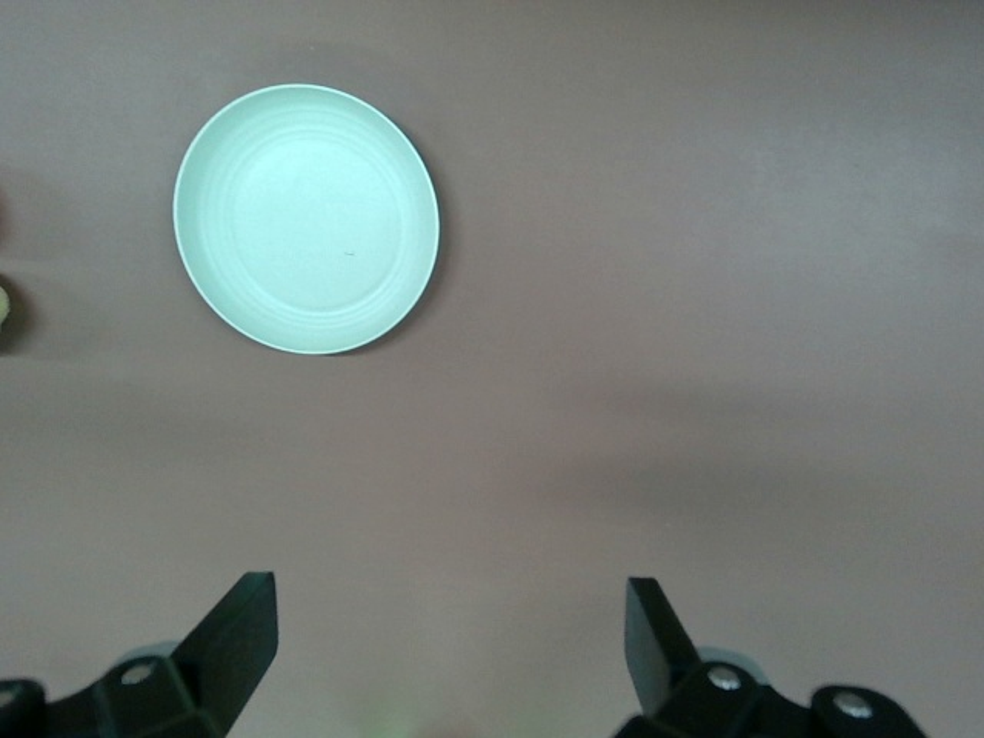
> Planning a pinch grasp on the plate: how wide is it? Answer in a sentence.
The span of the plate from edge to edge is 22.7 centimetres.
